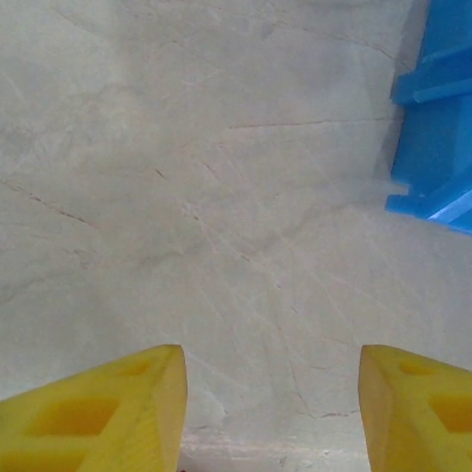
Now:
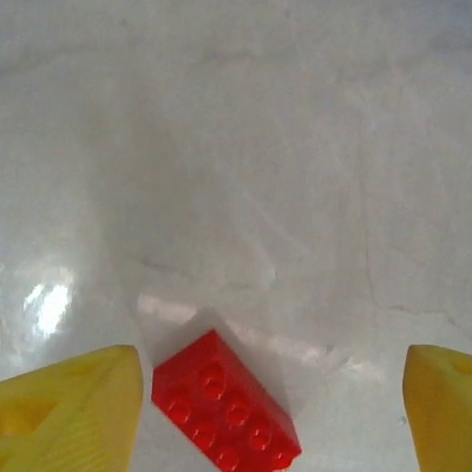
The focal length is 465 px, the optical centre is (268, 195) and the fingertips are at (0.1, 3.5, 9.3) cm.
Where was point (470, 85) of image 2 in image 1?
[342, 236]
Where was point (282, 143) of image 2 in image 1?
[210, 310]
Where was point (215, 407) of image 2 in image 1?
out of view
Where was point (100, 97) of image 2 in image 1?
[65, 308]
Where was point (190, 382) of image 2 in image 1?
out of view
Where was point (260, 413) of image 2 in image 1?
out of view
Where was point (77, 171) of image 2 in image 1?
[53, 366]
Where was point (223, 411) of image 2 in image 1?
out of view
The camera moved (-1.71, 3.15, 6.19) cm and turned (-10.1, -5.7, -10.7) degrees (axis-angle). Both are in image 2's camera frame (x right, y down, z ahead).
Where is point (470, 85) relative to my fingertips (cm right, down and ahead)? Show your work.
Match in image 1: (342, 236)
Lens distortion: small
Corrected for the turn = (342, 236) rotated by (10.1, 5.7, 10.7) degrees = (389, 172)
Parallax in y = 172 − 85 = 87 px
Pixels from centre = 172 − 195 = -23 px
Depth = (focal length × move down − pixels from centre × move ahead) / parallax = (465 × 3.15 − (-23) × 6.19) / 87 = (1464.75 − (-142.37)) / 87 = 1607.12 / 87 = 18.5 cm
Right of the camera = (x − centre x) × depth / focal length = (470 − 268) × 18.5 / 465 = 8.0 cm
Down from the camera = (y − centre y) × depth / focal length = (85 − 195) × 18.5 / 465 = -4.4 cm
From the fingertips = (right, down, depth) − fingertips = (8.0, -4.4, 18.5) − (0.1, 3.5, 9.3) = (7.9, -7.9, 9.2) cm
Between the fingers? no
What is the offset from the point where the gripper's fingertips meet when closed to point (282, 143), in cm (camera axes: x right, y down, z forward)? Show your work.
Match in image 1: (210, 310)
Lens distortion: small
Corrected for the turn = (210, 310) rotated by (10.1, 5.7, 10.7) degrees = (245, 218)
Parallax in y = 218 − 143 = 75 px
Pixels from centre = 218 − 195 = 23 px
Depth = (focal length × move down − pixels from centre × move ahead) / parallax = (465 × 3.15 − 23 × 6.19) / 75 = (1464.75 − 142.37) / 75 = 1322.38 / 75 = 17.6 cm
Right of the camera = (x − centre x) × depth / focal length = (282 − 268) × 17.6 / 465 = 0.5 cm
Down from the camera = (y − centre y) × depth / focal length = (143 − 195) × 17.6 / 465 = -2.0 cm
From the fingertips = (right, down, depth) − fingertips = (0.5, -2.0, 17.6) − (0.1, 3.5, 9.3) = (0.4, -5.5, 8.3) cm
Between the fingers? no
